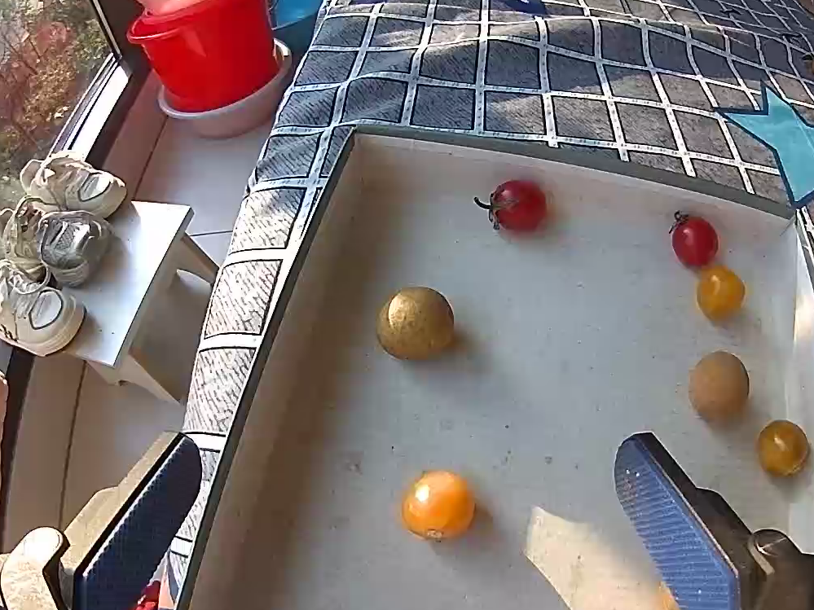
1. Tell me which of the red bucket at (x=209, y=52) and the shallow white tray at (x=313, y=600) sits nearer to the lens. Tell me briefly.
The shallow white tray.
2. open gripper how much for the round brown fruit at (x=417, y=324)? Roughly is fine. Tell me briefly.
Close to 0.03 m.
